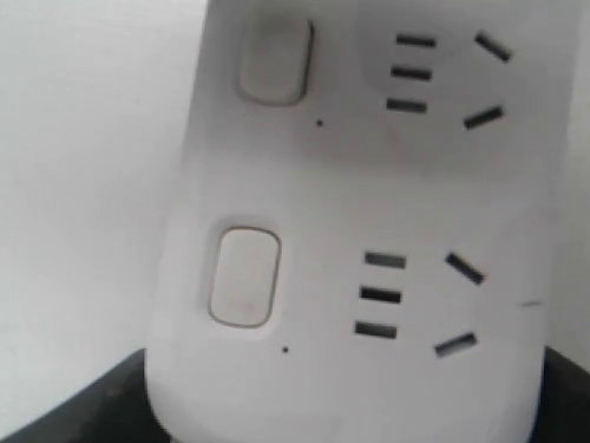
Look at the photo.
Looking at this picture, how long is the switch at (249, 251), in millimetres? about 17 millimetres
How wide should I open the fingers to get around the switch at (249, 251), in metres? about 0.010 metres
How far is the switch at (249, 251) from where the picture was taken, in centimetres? about 10.0 centimetres
